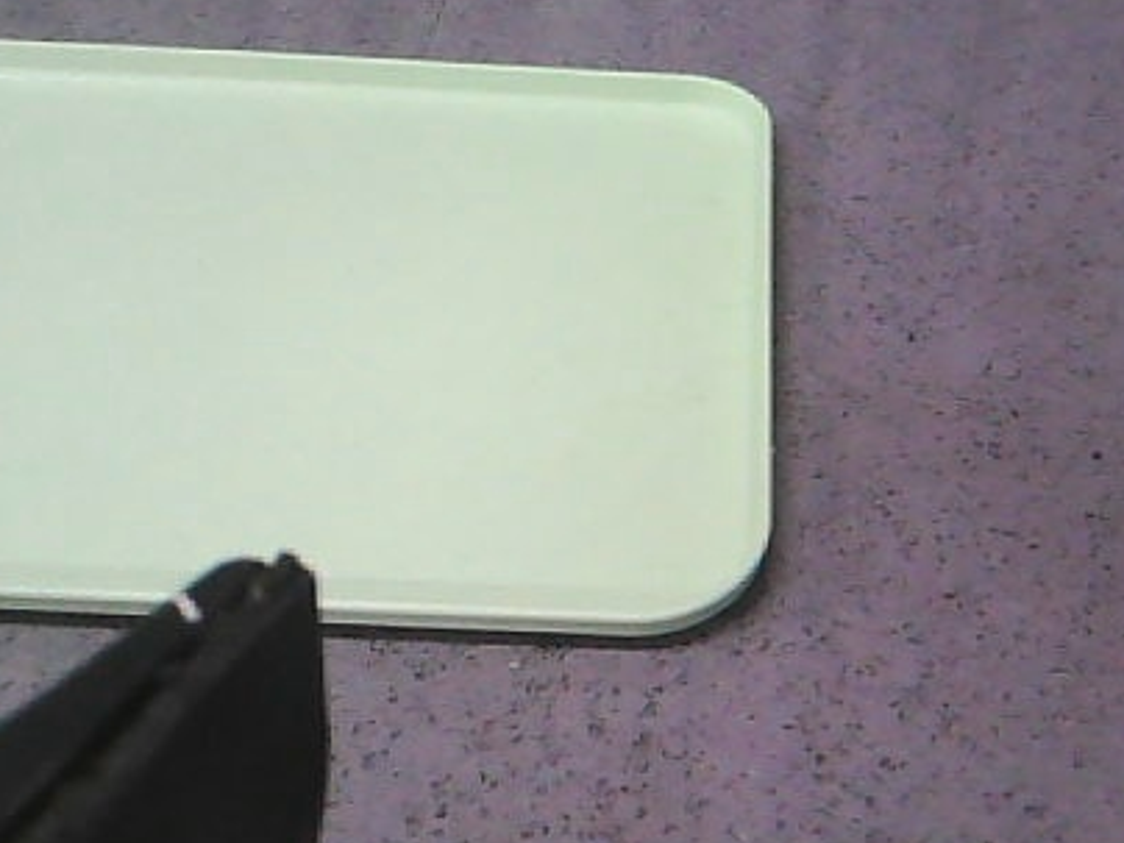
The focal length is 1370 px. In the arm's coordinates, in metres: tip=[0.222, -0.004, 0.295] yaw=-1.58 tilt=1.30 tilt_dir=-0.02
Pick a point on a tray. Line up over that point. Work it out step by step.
Tray: at (407, 324)
Where the gripper would land: below the picture
Offset right in the picture ≈ -0.101 m
Offset up in the picture ≈ 0.259 m
Picture right, in the arm's axes = (cos(yaw), sin(yaw)) = (cos(-1.58), sin(-1.58)) = (-0.009, -1.000)
Picture up, in the arm's axes = (-sin(yaw), cos(yaw)) = (1.000, -0.009)
Move = offset right × picture right + offset up × picture up = -0.101 × (-0.009, -1.000) + 0.259 × (1.000, -0.009) = (0.260, 0.099) m
Target = tip + move = (0.222, -0.004) + (0.260, 0.099) = (0.482, 0.095) m
Length of the move = √(0.260² + 0.099²) = 0.278 m
Lined up before the move (within 0.02 m)? 0.278 ≥ 0.02, so no
